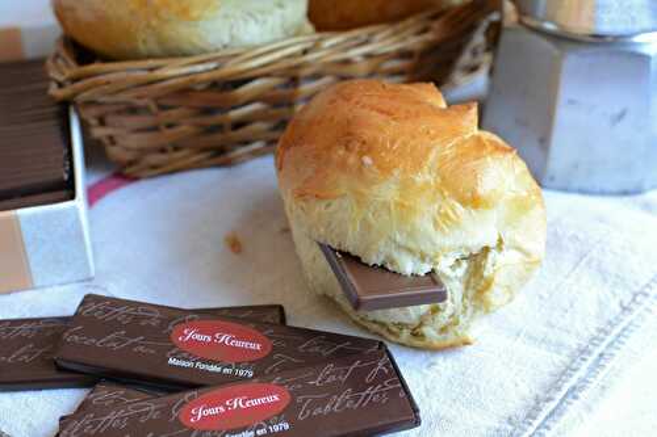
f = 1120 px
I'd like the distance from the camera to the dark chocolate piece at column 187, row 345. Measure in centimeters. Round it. around 33 centimeters
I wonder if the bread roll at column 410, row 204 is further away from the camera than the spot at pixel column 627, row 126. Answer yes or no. no
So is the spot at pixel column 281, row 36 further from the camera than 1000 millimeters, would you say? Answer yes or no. no
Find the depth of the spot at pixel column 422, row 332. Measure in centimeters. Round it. around 34 centimeters
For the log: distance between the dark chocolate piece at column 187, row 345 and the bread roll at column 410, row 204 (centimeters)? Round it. around 8 centimeters
